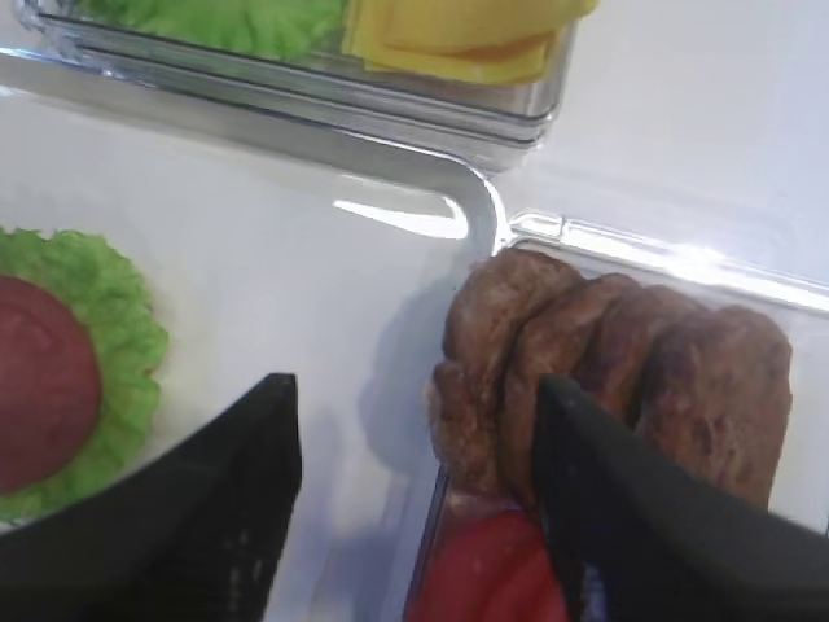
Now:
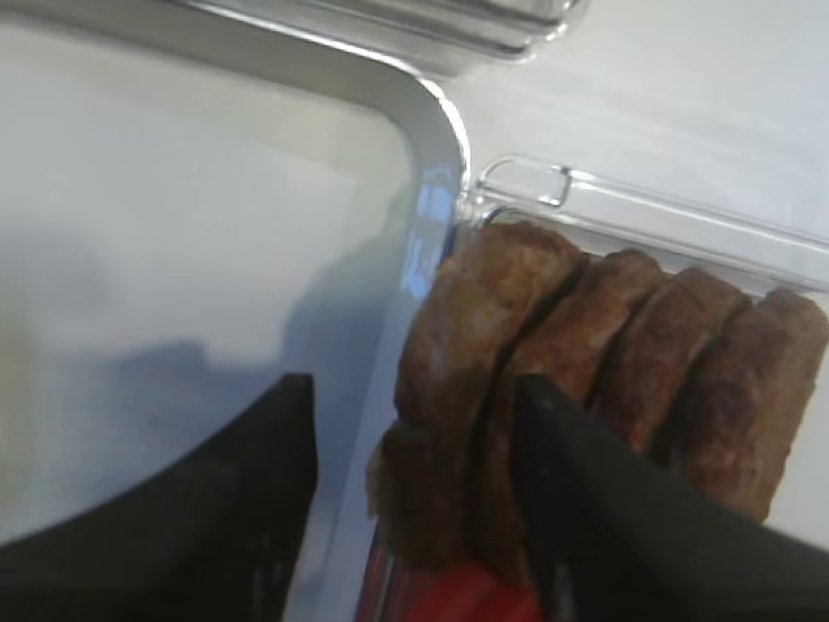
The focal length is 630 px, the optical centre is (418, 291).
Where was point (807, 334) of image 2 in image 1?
[750, 330]
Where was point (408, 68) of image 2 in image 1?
[461, 161]
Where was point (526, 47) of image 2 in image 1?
[533, 140]
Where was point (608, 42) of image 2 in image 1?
[609, 148]
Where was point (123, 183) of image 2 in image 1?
[281, 240]
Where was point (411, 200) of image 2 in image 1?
[468, 253]
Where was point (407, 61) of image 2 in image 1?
[464, 158]
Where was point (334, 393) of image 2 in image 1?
[410, 391]
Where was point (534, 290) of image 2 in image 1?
[536, 285]
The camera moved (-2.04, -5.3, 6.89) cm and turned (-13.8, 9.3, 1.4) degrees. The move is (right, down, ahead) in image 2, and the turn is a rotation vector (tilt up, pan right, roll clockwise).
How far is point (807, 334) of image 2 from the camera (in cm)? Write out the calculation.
Match in image 1: (750, 330)
Lens distortion: small
Corrected for the turn = (750, 330) rotated by (13.8, -9.3, -1.4) degrees = (631, 173)
Shift in x = 631 - 807 = -176 px
Pixels from centre = 631 - 418 = 213 px
Depth = (focal length * move right - pixels from centre * move ahead) / shift = (630 * (-2.04) - 213 * 6.89) / (-176) = (-1285.2 - 1467.57) / (-176) = -2752.77 / (-176) = 15.6 cm
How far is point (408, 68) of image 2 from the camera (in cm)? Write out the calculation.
Match in image 1: (461, 161)
Lens distortion: small
Corrected for the turn = (461, 161) rotated by (13.8, -9.3, -1.4) degrees = (352, -10)
Shift in y = -10 - 68 = -78 px
Pixels from centre = -10 - 291 = -301 px
Depth = (focal length * move down - pixels from centre * move ahead) / shift = (630 * (-5.3) - (-301) * 6.89) / (-78) = (-3339 - (-2073.89)) / (-78) = -1265.11 / (-78) = 16.2 cm
